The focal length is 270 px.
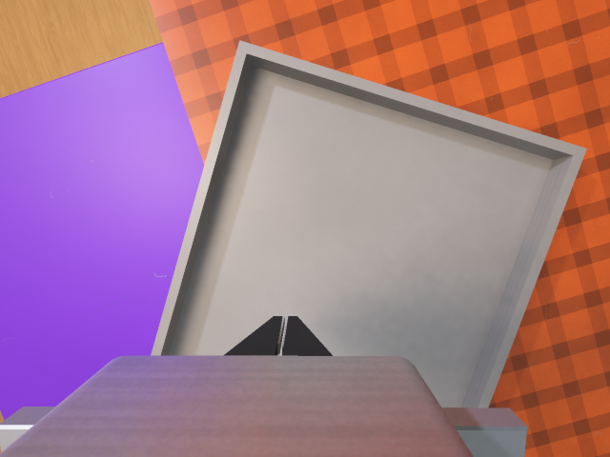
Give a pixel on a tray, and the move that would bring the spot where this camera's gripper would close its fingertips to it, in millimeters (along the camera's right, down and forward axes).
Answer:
(366, 225), offset (44, -43, 36)

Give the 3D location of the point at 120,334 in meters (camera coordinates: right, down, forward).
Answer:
(-0.114, 0.066, 0.169)

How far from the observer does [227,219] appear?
0.160 metres

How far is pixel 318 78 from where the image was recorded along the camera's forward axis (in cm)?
14.4

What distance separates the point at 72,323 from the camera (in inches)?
6.68

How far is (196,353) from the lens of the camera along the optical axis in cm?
16.5

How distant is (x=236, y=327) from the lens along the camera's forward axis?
0.164 m

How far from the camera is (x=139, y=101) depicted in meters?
0.160

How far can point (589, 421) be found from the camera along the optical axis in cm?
16.6

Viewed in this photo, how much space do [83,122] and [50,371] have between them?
15.6cm

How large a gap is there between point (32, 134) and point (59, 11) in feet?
4.420

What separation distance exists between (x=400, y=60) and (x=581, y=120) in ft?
0.352

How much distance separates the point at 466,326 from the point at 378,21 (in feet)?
0.595

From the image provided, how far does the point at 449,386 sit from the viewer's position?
6.42 inches

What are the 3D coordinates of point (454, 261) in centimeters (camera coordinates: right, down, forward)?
(8.6, 1.9, 15.8)
